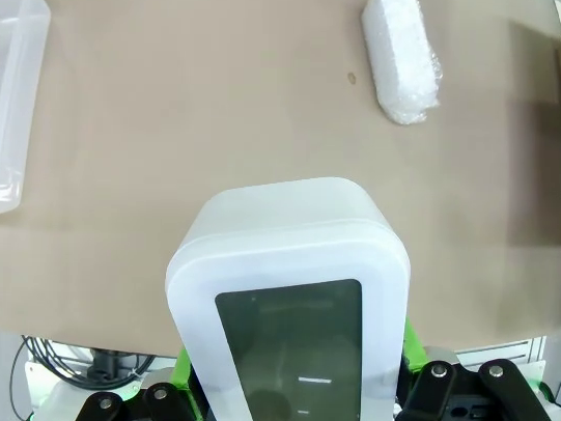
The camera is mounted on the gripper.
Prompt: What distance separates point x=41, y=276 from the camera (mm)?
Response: 418 millimetres

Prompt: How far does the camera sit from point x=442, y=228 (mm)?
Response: 465 millimetres

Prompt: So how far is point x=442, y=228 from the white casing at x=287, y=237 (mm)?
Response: 423 millimetres

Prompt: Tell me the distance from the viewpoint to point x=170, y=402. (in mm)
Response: 99 millimetres

